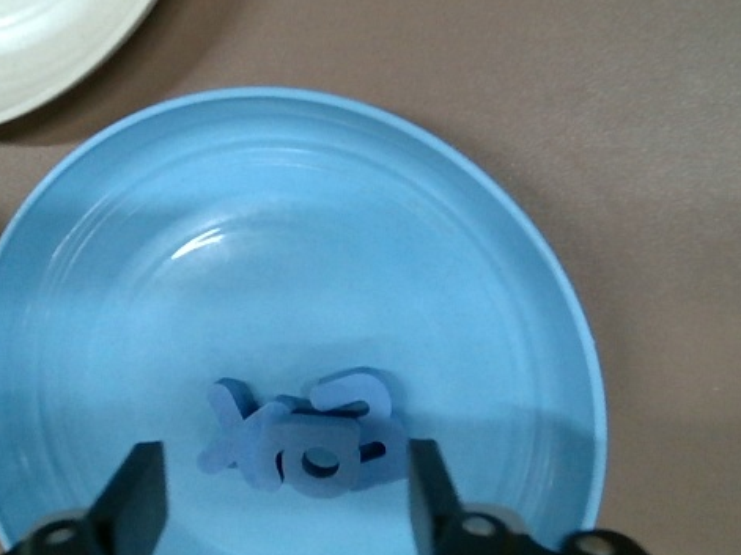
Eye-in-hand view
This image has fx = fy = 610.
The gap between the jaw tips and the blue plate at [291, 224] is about 0.070 m.
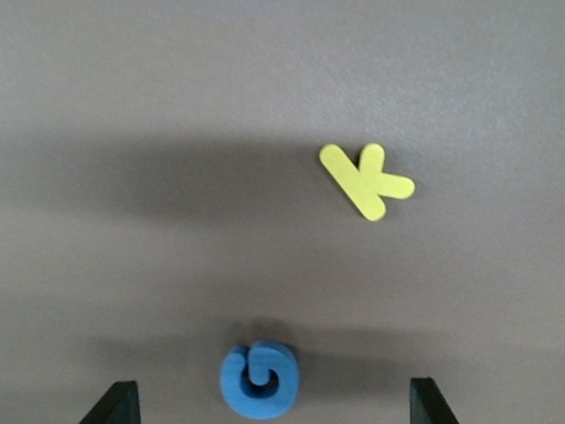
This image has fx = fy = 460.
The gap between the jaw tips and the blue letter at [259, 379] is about 0.023 m.
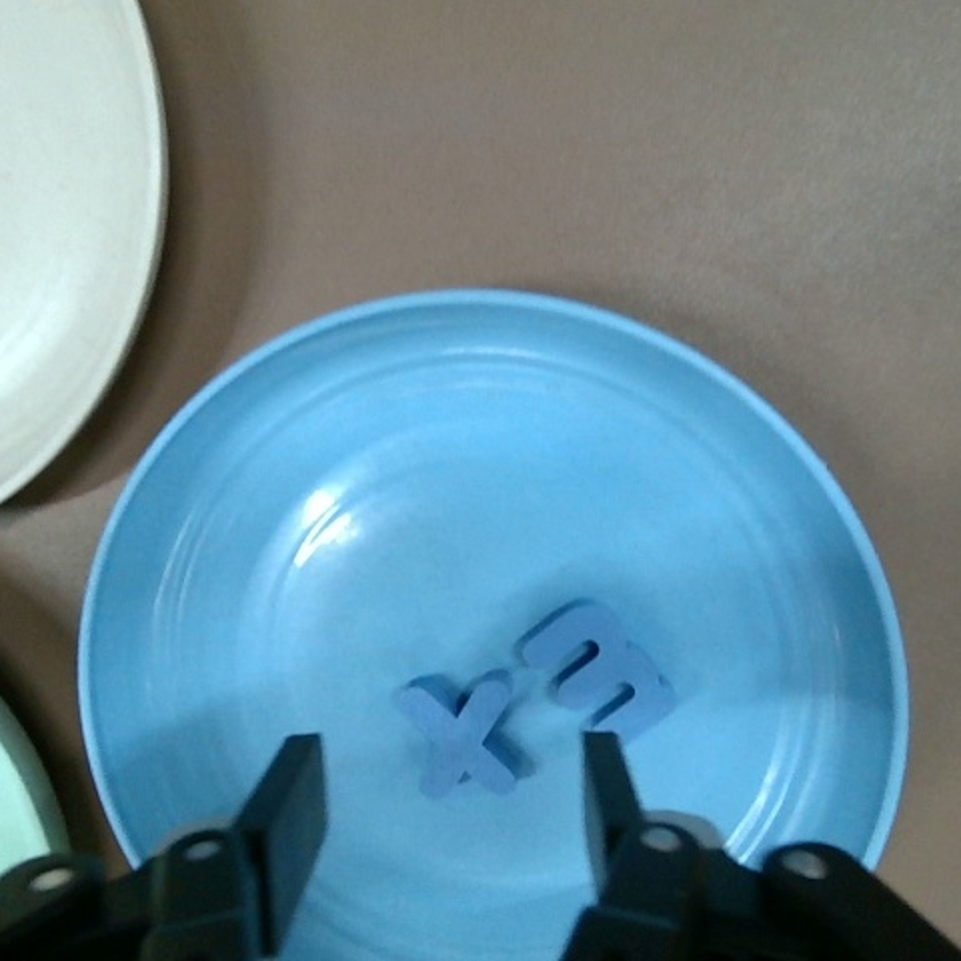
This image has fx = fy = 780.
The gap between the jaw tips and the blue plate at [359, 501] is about 0.068 m.
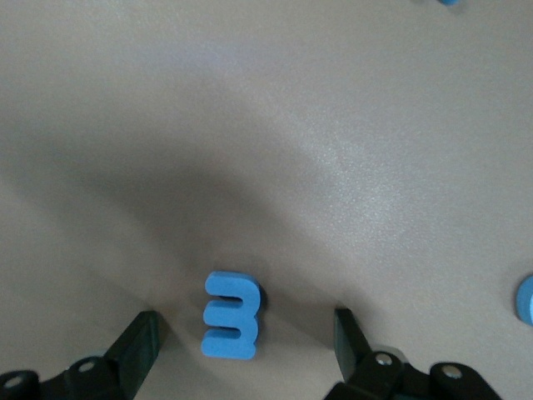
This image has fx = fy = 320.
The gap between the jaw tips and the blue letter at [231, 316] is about 0.030 m.
